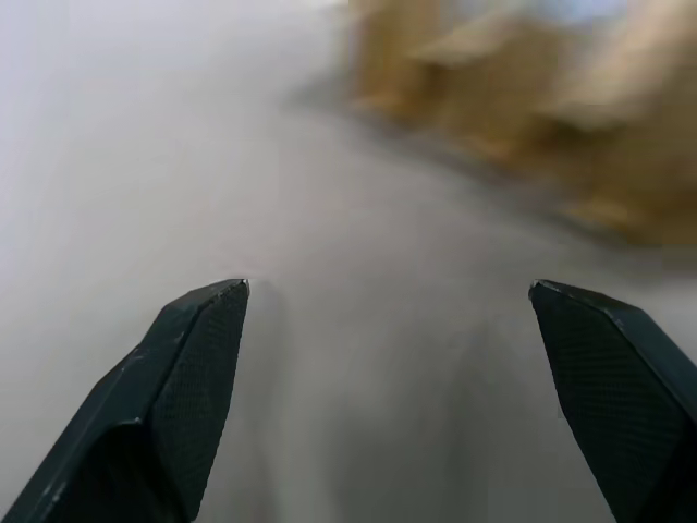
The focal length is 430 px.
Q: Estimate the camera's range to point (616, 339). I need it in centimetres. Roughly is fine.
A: Estimated at 7 centimetres.
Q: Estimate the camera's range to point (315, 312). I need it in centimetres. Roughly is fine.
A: Estimated at 11 centimetres.
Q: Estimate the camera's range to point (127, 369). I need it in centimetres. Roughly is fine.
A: Estimated at 6 centimetres.
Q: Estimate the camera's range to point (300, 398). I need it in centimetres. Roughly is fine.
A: Estimated at 9 centimetres.
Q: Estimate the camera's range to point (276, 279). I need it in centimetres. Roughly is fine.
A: Estimated at 11 centimetres.
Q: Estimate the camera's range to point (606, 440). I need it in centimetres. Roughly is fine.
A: Estimated at 7 centimetres.
